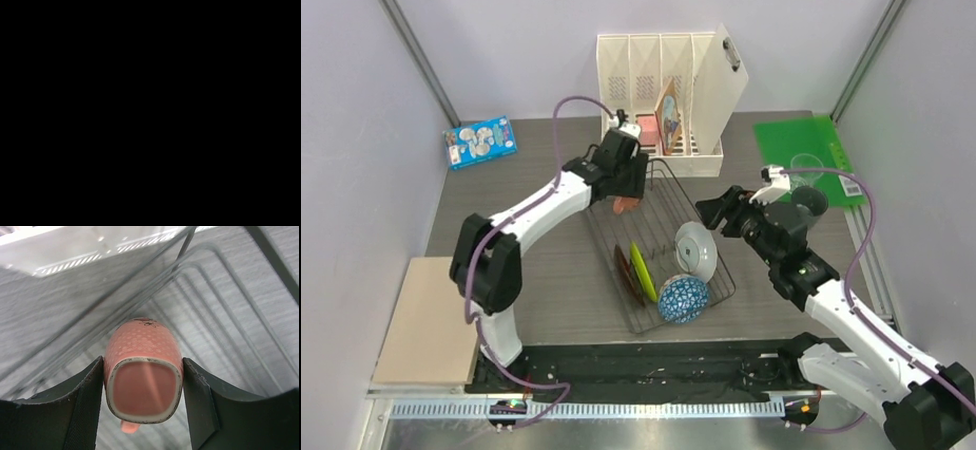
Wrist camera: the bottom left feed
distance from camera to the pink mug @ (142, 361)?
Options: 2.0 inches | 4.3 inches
4.3 inches
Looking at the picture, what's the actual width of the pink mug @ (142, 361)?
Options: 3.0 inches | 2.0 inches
2.0 inches
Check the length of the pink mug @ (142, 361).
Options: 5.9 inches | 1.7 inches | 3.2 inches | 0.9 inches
3.2 inches
